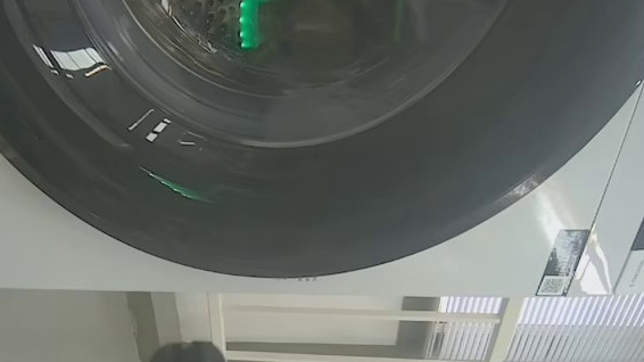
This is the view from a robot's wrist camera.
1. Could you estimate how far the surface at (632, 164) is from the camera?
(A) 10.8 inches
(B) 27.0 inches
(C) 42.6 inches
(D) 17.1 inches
(D)
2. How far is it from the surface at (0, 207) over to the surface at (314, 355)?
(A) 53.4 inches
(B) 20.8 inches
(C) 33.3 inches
(A)
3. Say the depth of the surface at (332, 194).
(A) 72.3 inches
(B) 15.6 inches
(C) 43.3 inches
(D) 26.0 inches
(B)
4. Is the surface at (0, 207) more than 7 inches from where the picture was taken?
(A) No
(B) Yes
(B)
